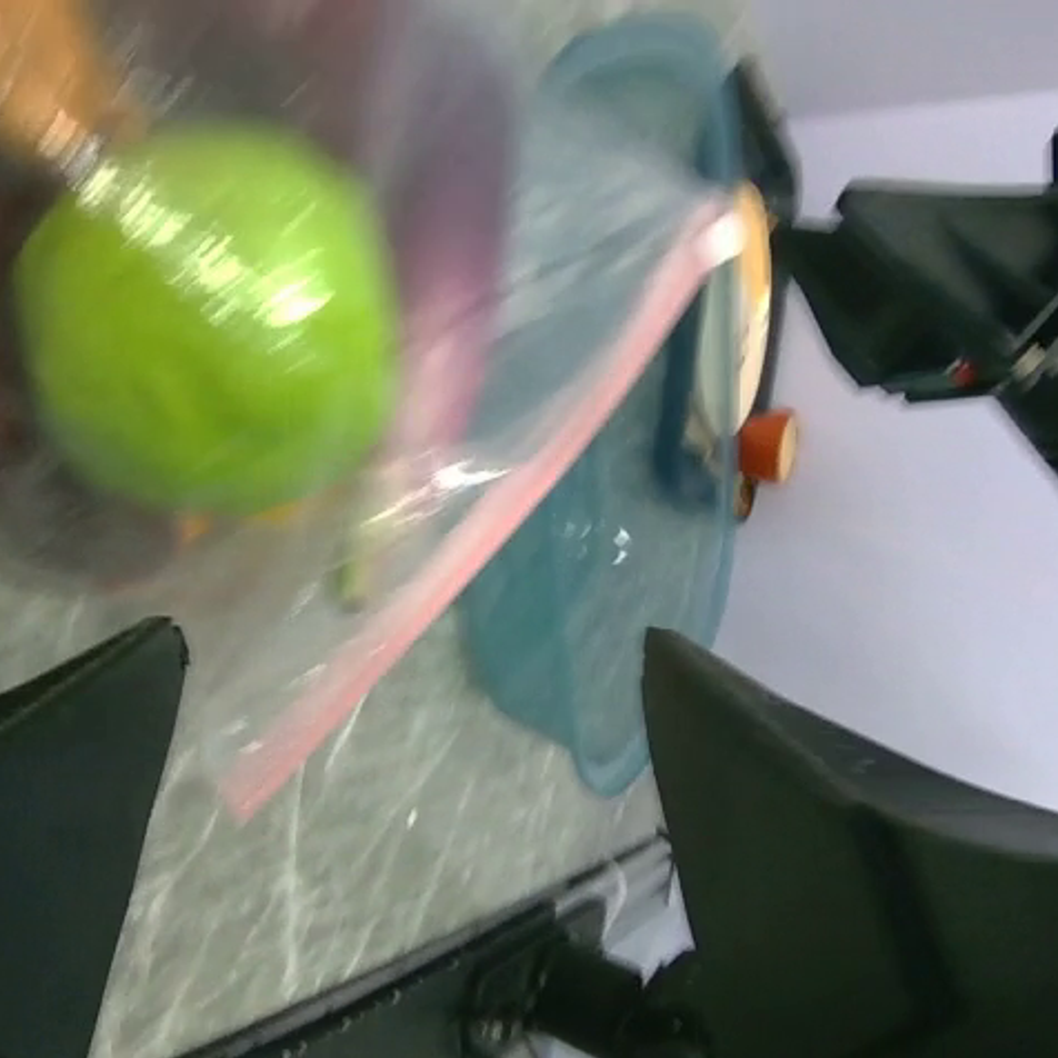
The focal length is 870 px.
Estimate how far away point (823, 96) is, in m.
0.81
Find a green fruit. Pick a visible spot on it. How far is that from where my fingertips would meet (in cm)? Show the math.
Where the fingertips would meet: at (411, 642), depth ≈ 14.9 cm
Green fruit: at (205, 294), depth ≈ 15.6 cm
Ahead = object depth - fingertip depth = 15.6 - 14.9 = 0.7 cm
Right of the fingertips ≈ -3.7 cm
Down from the fingertips ≈ -6.2 cm
Straight-line distance = sqrt(ahead^2 + right^2 + down^2) = sqrt(0.7^2 + (-3.7)^2 + (-6.2)^2) = 7.3 cm
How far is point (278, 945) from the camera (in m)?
0.36
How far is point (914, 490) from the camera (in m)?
0.77
